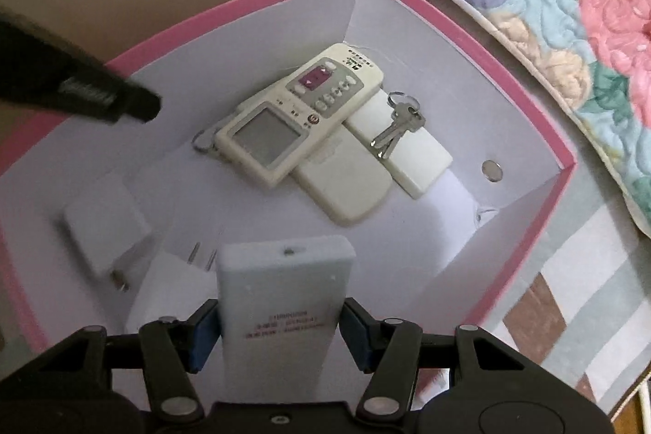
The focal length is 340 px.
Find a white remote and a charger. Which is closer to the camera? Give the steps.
White remote: pixel (284, 302), depth ≈ 11.3 cm
Charger: pixel (107, 226), depth ≈ 20.2 cm
Depths: 11.3 < 20.2
Closer: white remote
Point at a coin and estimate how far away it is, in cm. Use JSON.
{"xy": [491, 170], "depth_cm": 22.3}
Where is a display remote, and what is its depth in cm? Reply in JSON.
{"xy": [298, 114], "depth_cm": 22.5}
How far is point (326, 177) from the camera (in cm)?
23.3
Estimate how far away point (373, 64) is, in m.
0.25
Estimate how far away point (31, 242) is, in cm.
14.8
